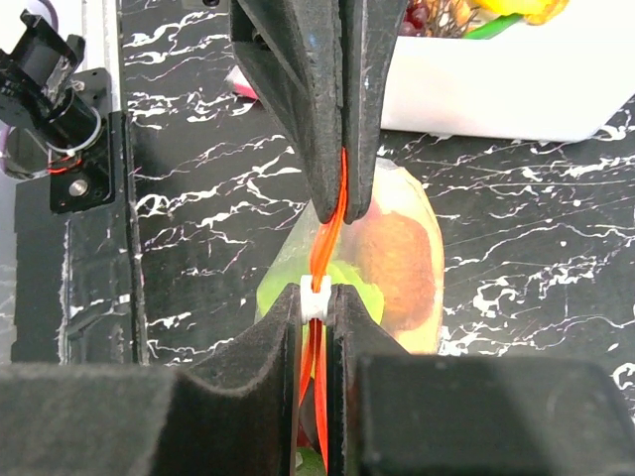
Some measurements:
In this picture, how far from the camera is the spot at pixel column 96, row 314 in inches? Return JSON. -> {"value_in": 17.1}
distance from camera to the spot at pixel column 530, row 355 in inches? Return JSON. -> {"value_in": 14.5}
I'd like to know which is nearer the camera: the spot at pixel column 421, row 111 or the spot at pixel column 320, row 84. Return JSON. -> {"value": "spot at pixel column 320, row 84"}
The spot at pixel column 96, row 314 is how far from the spot at pixel column 72, row 195 in inches? Return JSON. -> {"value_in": 5.6}
In this image, is the spot at pixel column 4, row 298 over 10 inches away from the camera? Return JSON. -> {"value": true}
Tell me the distance between the spot at pixel column 84, row 197 and the spot at pixel column 320, row 84. Give it in inches. Return JSON. -> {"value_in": 17.6}
